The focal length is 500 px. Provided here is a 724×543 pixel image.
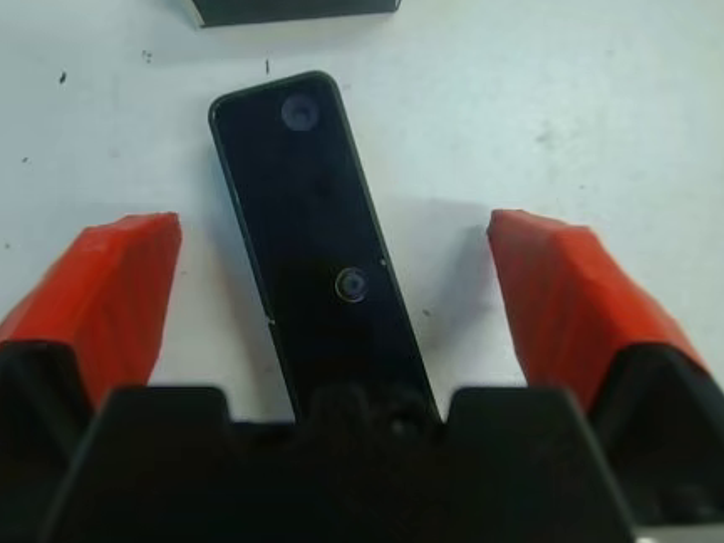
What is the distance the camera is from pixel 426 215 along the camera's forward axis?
131 millimetres

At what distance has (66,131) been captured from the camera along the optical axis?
0.118 m

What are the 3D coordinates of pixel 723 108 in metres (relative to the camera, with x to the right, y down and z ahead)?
(0.099, -0.045, 0.142)

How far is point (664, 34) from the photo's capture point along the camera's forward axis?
141mm

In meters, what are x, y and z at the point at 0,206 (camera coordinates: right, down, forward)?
(-0.086, -0.015, 0.114)

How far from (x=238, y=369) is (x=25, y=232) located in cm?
6.1

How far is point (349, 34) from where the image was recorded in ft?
0.427

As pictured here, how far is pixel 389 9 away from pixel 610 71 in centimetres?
6.2

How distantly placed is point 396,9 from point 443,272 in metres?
0.070

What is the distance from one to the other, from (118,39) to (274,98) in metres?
0.044

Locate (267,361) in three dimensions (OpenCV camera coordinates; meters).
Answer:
(-0.024, 0.022, 0.124)

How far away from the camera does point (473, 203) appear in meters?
0.133

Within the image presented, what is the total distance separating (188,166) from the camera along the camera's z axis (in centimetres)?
12.2

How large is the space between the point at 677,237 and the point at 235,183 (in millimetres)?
117

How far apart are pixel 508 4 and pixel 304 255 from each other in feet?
0.289

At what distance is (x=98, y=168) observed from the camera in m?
0.119

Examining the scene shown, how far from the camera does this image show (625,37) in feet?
0.457

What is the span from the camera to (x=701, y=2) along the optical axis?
0.466 ft
